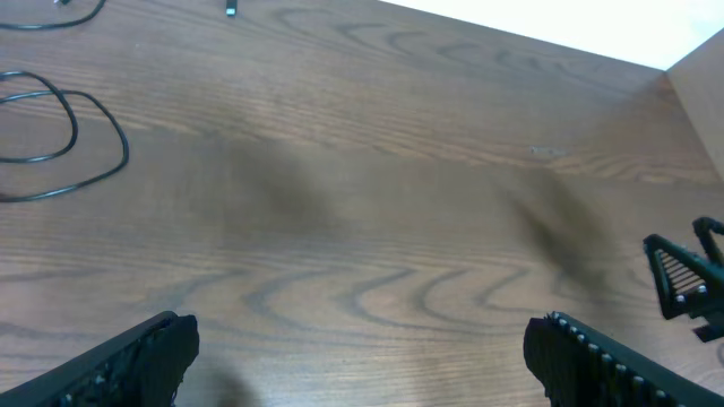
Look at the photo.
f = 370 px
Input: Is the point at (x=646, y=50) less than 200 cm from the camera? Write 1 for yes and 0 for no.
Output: 1
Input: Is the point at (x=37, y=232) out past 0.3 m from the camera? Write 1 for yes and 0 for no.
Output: 1
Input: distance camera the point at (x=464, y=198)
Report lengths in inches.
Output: 22.6
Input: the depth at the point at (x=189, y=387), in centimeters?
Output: 36.9
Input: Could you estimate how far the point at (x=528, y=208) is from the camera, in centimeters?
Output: 60.9
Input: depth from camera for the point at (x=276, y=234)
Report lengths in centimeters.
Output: 46.0
